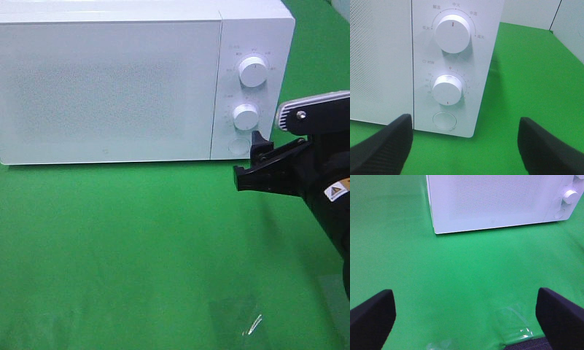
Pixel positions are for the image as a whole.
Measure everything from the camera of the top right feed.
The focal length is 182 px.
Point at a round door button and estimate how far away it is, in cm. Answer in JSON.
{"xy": [444, 120], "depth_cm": 26.3}
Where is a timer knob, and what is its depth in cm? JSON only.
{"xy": [447, 90], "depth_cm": 22.0}
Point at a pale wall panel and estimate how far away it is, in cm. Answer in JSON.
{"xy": [569, 22], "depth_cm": 76.0}
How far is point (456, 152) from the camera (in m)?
0.270
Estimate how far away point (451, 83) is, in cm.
21.6
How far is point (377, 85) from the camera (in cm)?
24.0
